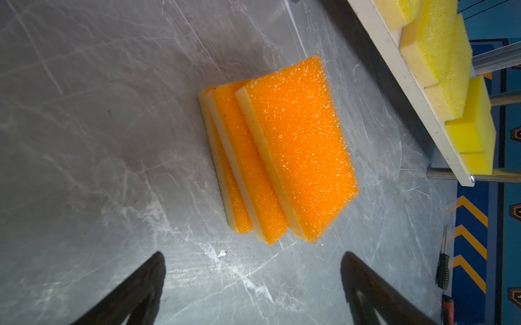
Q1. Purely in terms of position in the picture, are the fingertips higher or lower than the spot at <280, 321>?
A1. higher

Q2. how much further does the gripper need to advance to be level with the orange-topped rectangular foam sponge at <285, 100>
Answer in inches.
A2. about 2.5 inches

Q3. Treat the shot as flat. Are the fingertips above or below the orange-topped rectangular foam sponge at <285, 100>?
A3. below

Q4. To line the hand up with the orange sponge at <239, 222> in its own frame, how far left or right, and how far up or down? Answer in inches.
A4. left 0.4 inches, down 1.0 inches

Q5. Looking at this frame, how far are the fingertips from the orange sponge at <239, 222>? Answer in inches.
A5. about 2.4 inches

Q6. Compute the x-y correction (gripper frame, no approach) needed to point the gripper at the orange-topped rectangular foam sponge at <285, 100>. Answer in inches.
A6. right 0.9 inches, up 2.6 inches

